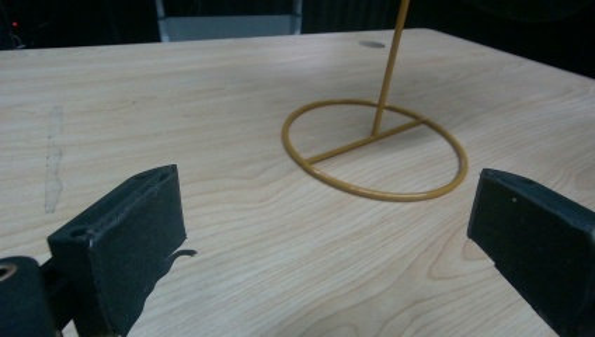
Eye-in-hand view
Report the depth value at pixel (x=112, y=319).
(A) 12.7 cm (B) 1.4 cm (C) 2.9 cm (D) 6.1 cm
D
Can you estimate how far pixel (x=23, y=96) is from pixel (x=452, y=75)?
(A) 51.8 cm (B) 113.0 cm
A
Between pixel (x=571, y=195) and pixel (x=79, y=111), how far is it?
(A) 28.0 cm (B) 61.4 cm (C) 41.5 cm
C
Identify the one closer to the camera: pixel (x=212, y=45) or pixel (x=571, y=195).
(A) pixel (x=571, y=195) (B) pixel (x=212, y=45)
A
